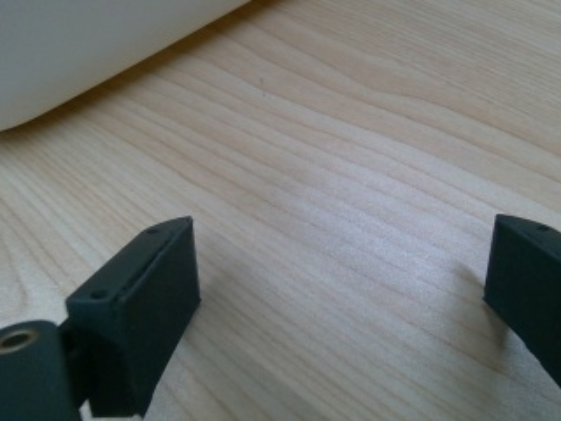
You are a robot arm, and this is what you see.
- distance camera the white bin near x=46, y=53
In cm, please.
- Roughly 12 cm.
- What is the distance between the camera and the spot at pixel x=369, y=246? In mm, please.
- The camera is 108 mm from the spot at pixel x=369, y=246.
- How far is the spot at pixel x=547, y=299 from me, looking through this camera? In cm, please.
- Roughly 7 cm from the viewpoint.
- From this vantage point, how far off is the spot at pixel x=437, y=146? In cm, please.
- It's 12 cm away.
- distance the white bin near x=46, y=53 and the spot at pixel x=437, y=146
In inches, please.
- 5 in or so.
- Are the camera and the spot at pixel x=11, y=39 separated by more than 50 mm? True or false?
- true
